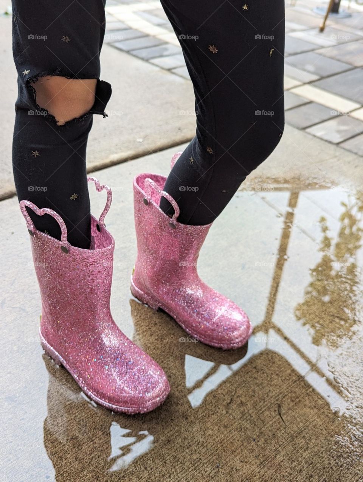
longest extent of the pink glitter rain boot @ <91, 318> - 271 mm
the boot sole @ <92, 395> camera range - 828 mm
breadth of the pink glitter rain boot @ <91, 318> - 86 mm
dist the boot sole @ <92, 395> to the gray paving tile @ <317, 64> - 1324 mm
